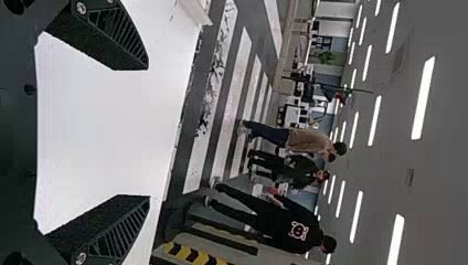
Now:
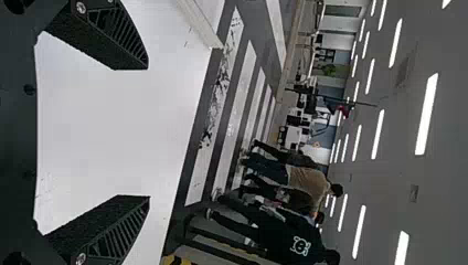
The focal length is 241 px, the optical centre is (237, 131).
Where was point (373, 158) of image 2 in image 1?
[370, 144]
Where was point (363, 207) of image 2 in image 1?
[360, 192]
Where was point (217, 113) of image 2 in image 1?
[213, 101]
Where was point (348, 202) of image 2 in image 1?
[345, 189]
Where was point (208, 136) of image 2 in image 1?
[204, 124]
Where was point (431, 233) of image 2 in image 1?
[425, 215]
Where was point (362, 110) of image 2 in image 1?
[359, 97]
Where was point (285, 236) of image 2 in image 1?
[283, 222]
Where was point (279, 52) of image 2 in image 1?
[275, 40]
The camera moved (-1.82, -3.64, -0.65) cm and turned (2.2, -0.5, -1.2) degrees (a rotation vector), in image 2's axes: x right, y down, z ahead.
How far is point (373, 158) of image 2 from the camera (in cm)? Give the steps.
Same point in image 1: (370, 144)
Lens distortion: small
With the camera's turn undone = (370, 144) rotated by (-2.2, 0.5, 1.2) degrees = (373, 156)
Disparity in y = 156 − 158 = -2 px, too small to triangulate
Depth by eye ≈ 588.3 cm
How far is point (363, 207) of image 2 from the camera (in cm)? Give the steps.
Same point in image 1: (360, 192)
Lens distortion: small
With the camera's turn undone = (360, 192) rotated by (-2.2, 0.5, 1.2) degrees = (363, 205)
Disparity in y = 205 − 207 = -2 px, too small to triangulate
Depth by eye ≈ 579.5 cm
